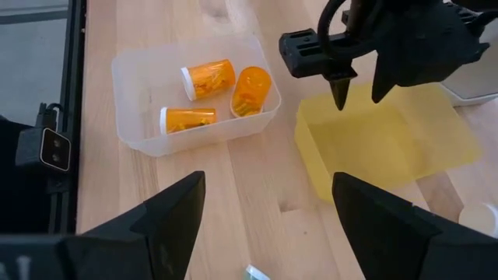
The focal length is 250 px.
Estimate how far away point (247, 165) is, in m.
0.332
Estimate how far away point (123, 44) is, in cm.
40.4
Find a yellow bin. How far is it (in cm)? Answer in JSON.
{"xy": [393, 141], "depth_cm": 35.6}
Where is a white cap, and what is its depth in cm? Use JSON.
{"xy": [185, 75], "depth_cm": 33.4}
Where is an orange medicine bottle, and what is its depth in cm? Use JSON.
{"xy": [253, 86], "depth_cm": 30.5}
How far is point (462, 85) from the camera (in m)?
0.358
